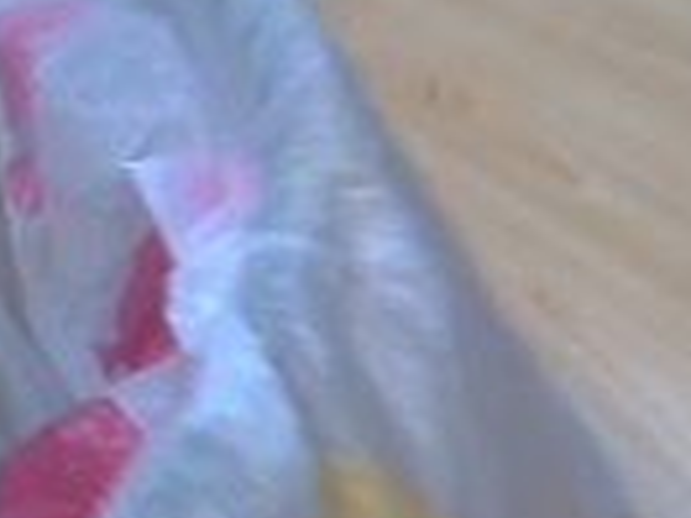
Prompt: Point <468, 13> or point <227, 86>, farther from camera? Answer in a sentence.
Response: Point <468, 13>, it's more distant.

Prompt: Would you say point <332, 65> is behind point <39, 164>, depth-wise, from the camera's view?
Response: No.

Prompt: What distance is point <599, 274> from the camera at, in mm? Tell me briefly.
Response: Depth: 456mm.

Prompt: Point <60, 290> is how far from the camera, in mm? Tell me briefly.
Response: 218mm or so.

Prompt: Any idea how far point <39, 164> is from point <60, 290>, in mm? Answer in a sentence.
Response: It's about 29mm.

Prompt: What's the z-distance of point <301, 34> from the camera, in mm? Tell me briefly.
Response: 149mm or so.

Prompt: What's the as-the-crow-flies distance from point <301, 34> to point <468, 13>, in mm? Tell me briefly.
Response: roughly 458mm

